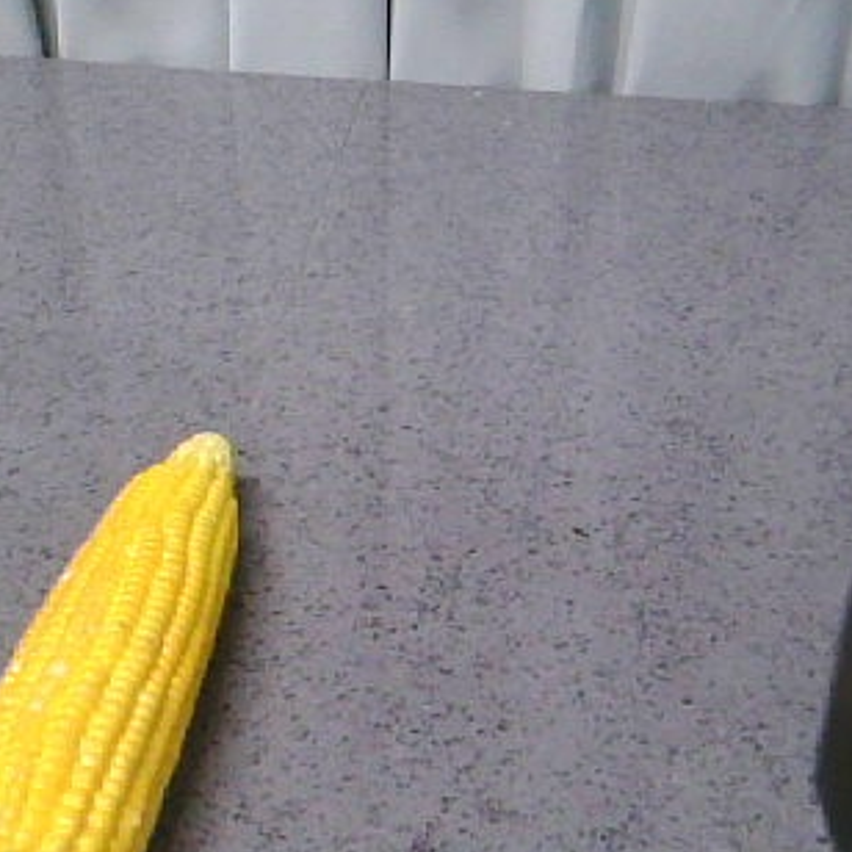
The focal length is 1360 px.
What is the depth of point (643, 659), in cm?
40.9
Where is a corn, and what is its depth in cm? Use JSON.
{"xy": [53, 792], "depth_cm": 31.6}
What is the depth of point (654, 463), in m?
0.484
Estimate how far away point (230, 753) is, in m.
0.383
